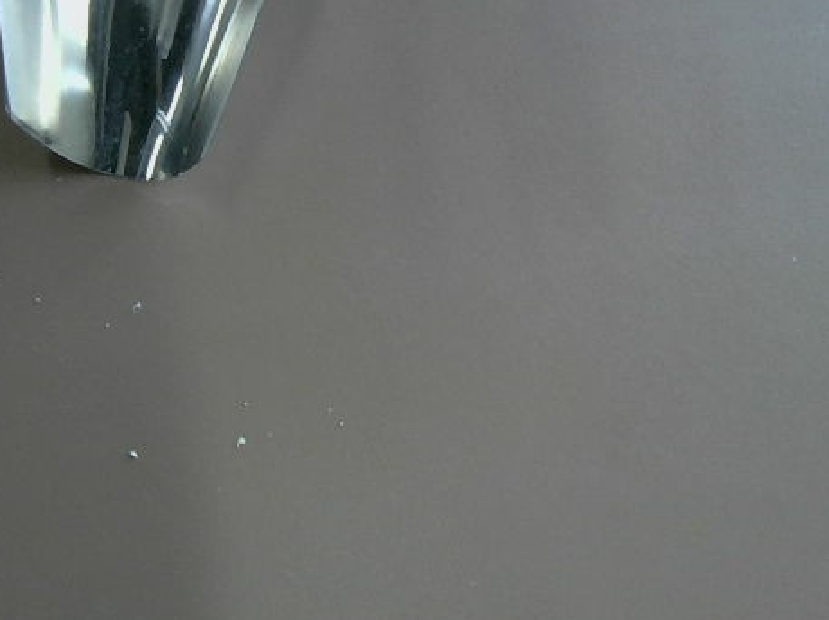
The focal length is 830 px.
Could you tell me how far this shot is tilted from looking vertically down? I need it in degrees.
6
